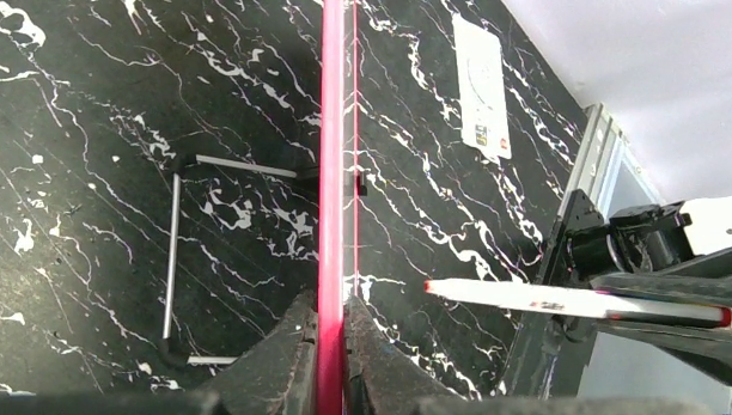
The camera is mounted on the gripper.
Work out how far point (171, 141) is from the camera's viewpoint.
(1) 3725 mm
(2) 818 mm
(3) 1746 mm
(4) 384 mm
4
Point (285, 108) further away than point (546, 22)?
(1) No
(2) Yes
1
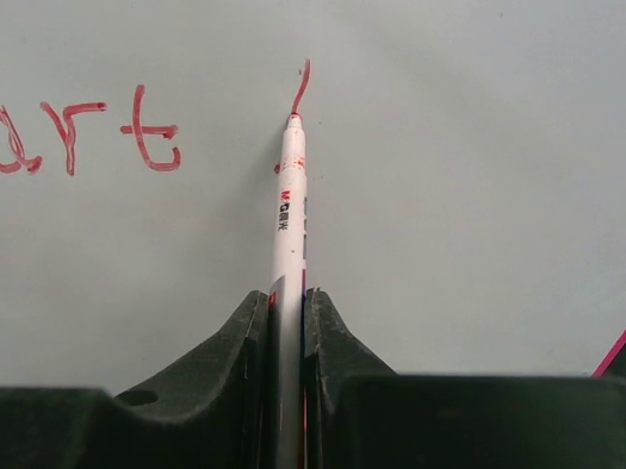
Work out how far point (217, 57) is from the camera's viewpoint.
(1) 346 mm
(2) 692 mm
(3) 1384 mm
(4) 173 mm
4
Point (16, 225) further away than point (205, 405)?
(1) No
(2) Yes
2
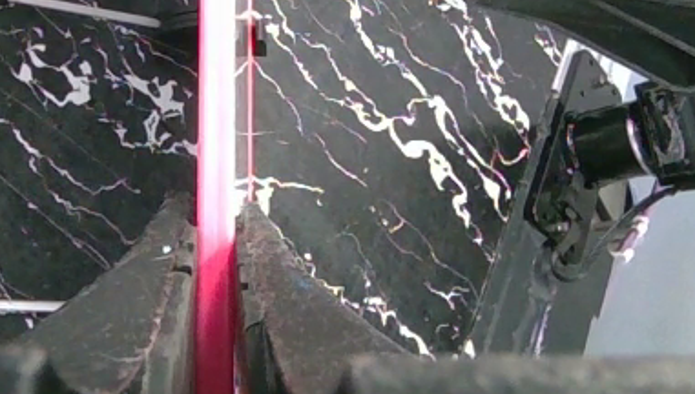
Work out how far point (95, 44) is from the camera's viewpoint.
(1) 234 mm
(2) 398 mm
2
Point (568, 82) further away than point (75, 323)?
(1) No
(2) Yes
2
